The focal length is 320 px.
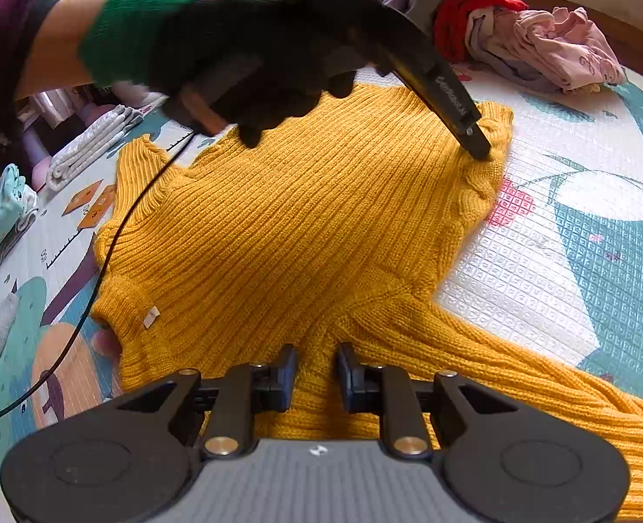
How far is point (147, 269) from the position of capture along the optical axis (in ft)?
0.798

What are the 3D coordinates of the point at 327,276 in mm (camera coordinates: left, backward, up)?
(-4, -201, -9)

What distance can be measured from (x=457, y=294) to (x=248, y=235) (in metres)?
0.153

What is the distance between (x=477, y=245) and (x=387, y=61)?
0.425 feet

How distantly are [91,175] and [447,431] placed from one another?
0.637m

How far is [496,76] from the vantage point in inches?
14.33

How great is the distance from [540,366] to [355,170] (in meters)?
0.202

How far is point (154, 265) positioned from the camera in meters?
0.244

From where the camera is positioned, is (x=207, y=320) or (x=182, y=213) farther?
(x=182, y=213)

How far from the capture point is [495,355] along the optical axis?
0.149 m

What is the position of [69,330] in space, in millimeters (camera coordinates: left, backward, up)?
(249, -244, -64)

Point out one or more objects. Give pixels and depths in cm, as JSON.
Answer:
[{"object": "mat", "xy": [515, 261], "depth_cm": 18.2}]

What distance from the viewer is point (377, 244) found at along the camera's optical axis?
0.210 m

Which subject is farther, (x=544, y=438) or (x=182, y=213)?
(x=182, y=213)

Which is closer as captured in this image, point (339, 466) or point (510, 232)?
point (339, 466)

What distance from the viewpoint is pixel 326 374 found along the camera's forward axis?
0.526 ft

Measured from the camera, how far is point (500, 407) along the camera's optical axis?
0.069m

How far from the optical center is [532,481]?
0.039 m
